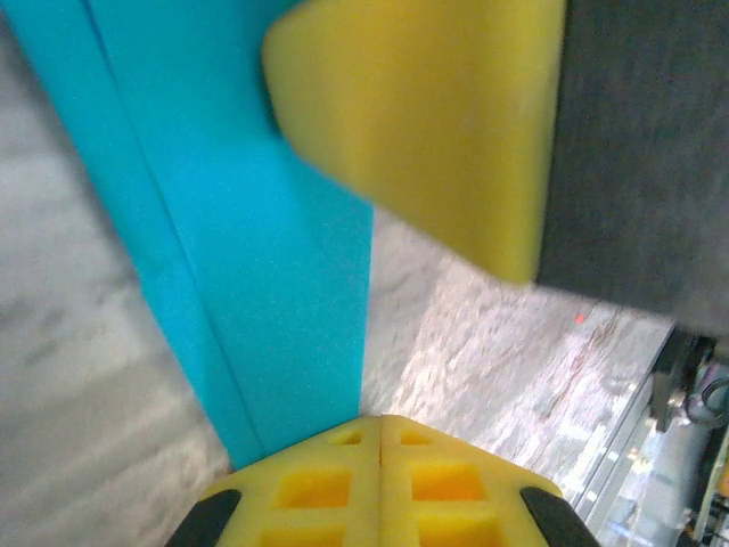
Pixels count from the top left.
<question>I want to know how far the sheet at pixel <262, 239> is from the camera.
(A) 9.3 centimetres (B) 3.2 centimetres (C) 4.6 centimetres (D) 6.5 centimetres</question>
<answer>(D) 6.5 centimetres</answer>
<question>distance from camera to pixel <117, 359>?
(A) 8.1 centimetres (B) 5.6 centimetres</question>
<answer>(B) 5.6 centimetres</answer>
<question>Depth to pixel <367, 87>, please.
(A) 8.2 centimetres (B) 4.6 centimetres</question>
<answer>(B) 4.6 centimetres</answer>
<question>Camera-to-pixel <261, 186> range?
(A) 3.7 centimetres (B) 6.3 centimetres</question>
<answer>(B) 6.3 centimetres</answer>
